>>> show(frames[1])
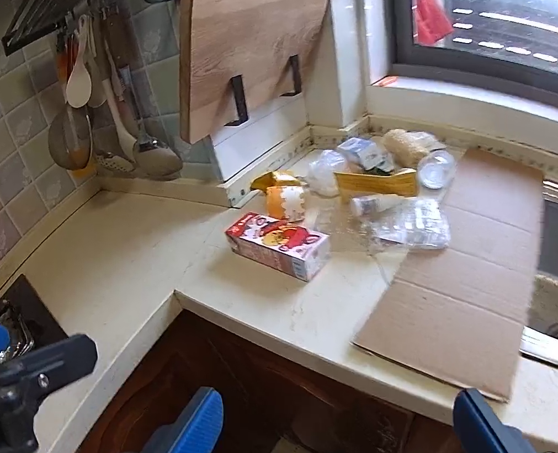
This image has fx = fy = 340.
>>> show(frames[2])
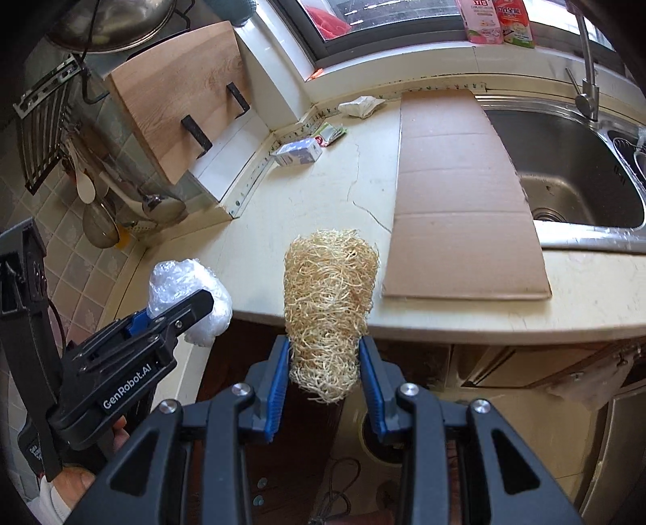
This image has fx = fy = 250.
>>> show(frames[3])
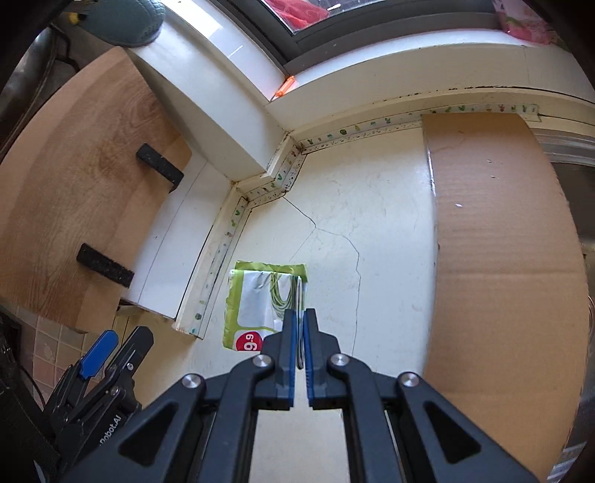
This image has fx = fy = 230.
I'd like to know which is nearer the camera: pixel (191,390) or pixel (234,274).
pixel (191,390)
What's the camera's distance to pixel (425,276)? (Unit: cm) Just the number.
17.8
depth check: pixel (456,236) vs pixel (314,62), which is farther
pixel (314,62)
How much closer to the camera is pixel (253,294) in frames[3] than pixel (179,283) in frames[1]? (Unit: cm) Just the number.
31.9
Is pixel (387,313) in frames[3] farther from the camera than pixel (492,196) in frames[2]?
No.
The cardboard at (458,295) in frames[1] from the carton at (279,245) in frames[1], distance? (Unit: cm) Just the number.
21.5
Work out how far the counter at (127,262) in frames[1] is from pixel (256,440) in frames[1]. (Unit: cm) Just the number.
58.4
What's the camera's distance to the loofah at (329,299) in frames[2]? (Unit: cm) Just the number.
10.9
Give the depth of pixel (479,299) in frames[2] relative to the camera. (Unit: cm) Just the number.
18.2
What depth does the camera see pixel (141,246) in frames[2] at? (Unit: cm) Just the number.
68.1
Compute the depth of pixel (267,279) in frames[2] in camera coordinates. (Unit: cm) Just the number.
31.8
